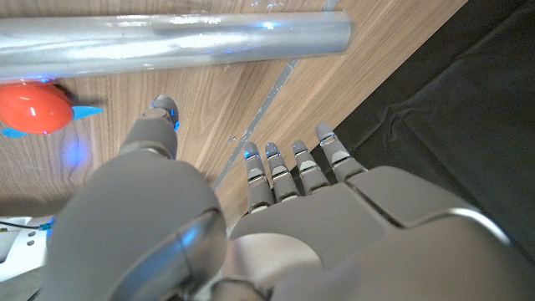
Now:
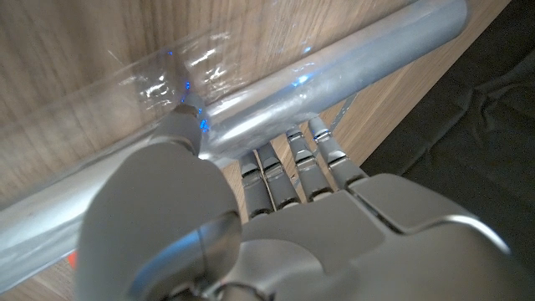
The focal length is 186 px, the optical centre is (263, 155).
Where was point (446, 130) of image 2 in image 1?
[367, 136]
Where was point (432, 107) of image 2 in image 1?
[362, 116]
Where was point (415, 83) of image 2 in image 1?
[346, 88]
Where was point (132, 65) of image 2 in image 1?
out of view
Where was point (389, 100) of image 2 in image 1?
[322, 96]
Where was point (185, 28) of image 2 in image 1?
out of view
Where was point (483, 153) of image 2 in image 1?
[386, 158]
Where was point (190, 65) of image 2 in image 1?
out of view
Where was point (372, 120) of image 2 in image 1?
[309, 110]
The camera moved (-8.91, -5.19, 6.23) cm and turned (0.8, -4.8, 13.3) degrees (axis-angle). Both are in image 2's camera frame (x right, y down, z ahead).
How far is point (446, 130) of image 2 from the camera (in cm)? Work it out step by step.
Match in image 1: (367, 136)
Lens distortion: small
Corrected for the turn = (367, 136) rotated by (-0.8, 4.8, -13.3) degrees = (381, 111)
Shift in x = 381 - 446 = -65 px
Pixels from centre = 381 - 263 = 118 px
Depth = (focal length · move right - pixels from centre · move ahead) / shift = (186 · (-8.91) - 118 · 6.23) / (-65) = (-1657.26 - 735.14) / (-65) = -2392.4 / (-65) = 36.8 cm
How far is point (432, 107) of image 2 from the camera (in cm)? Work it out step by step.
Match in image 1: (362, 116)
Lens distortion: small
Corrected for the turn = (362, 116) rotated by (-0.8, 4.8, -13.3) degrees = (370, 92)
Shift in x = 370 - 432 = -62 px
Pixels from centre = 370 - 263 = 107 px
Depth = (focal length · move right - pixels from centre · move ahead) / shift = (186 · (-8.91) - 107 · 6.23) / (-62) = (-1657.26 - 666.61) / (-62) = -2323.87 / (-62) = 37.5 cm
